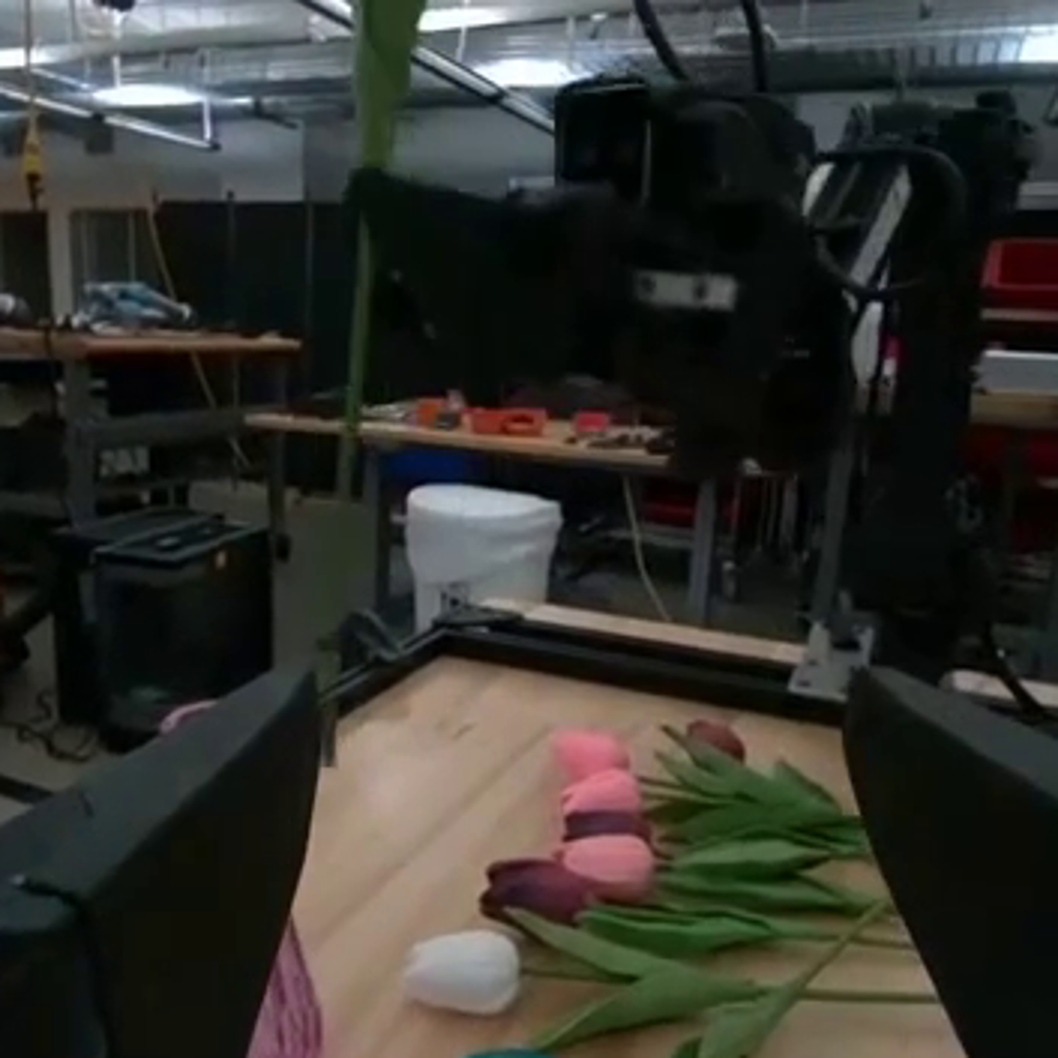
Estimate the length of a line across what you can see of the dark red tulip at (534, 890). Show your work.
Real size ≈ 5.0 cm
Endpoints: (487, 888), (592, 893)
Size in pixels = √((592 - 487)² + (893 - 888)²) = 105 px
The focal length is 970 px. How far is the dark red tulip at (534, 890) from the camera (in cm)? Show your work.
Distance from the camera = focal length × real size / size in pixels = 970 × 5.0 / 105 = 46.2 cm
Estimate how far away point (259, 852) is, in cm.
8.4
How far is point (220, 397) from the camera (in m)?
3.89
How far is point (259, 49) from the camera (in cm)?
498.8
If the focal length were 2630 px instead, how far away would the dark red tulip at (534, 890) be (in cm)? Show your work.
Distance from the camera = focal length × real size / size in pixels = 2630 × 5.0 / 105 = 125.2 cm
